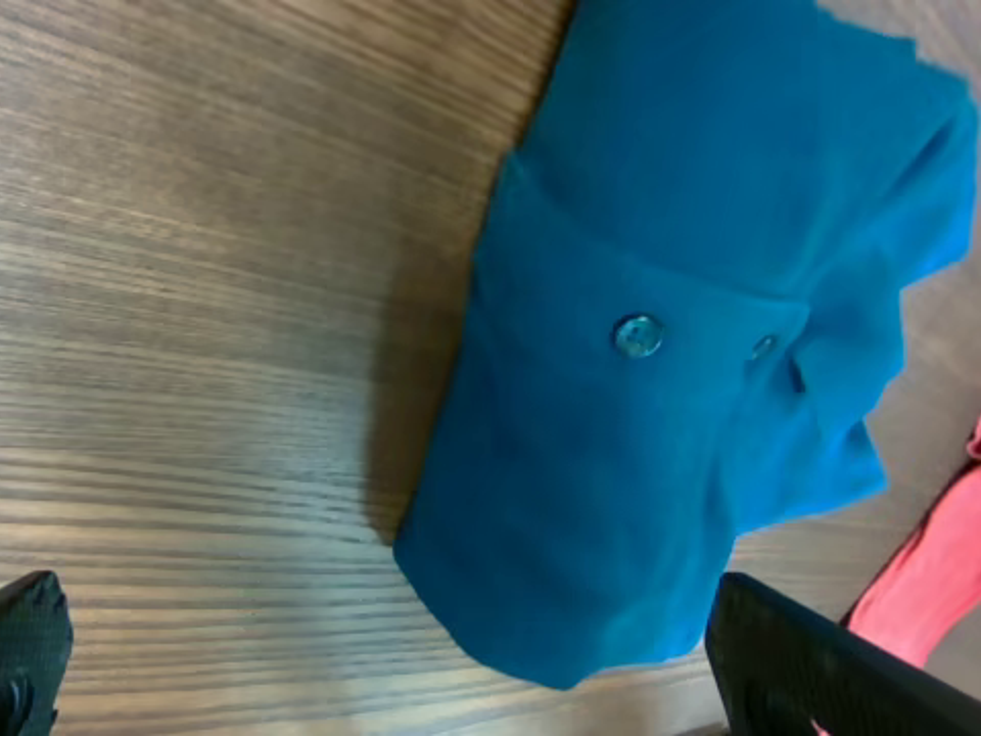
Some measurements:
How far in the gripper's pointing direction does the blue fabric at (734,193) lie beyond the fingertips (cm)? 9.2 cm.
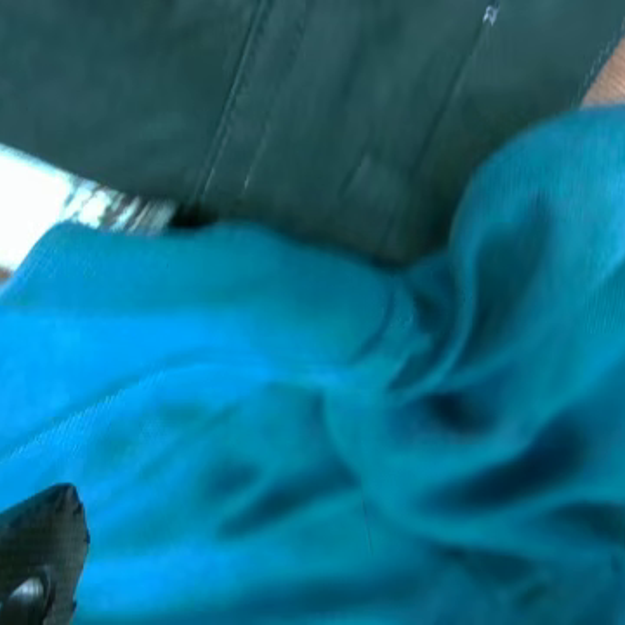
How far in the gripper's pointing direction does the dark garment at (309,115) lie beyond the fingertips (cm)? 5.9 cm.
